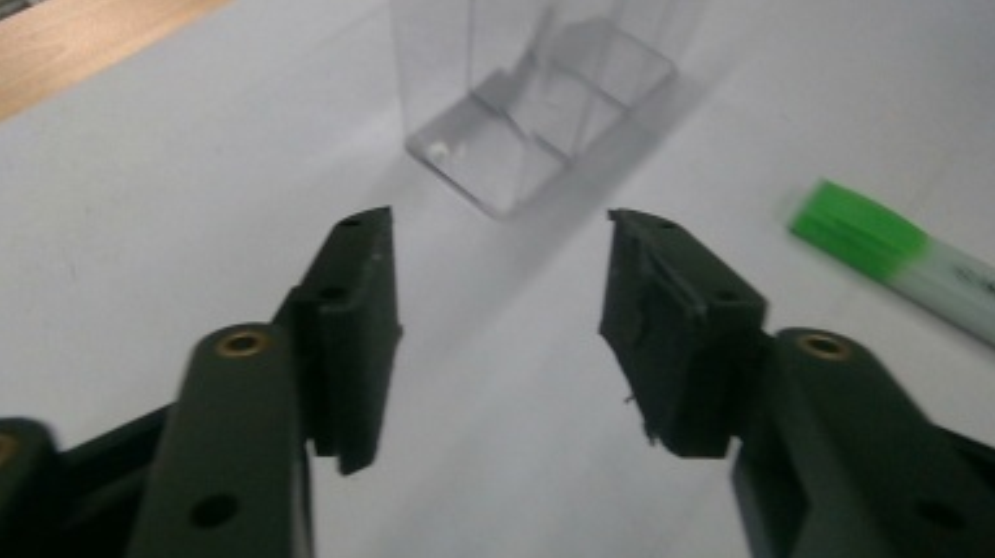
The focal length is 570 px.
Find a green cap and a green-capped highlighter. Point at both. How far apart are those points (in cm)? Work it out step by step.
Green cap: pixel (843, 224), depth ≈ 20.4 cm
Green-capped highlighter: pixel (957, 286), depth ≈ 19.3 cm
Gap in the image plane ≈ 3.9 cm
Depth gap = 20.4 - 19.3 = 1.1 cm
Total distance = sqrt(gap in the image plane^2 + depth gap^2) = sqrt(3.9^2 + 1.1^2) = 4.1 cm
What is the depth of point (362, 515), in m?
0.168
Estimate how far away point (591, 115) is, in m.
0.245
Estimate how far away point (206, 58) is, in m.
0.261
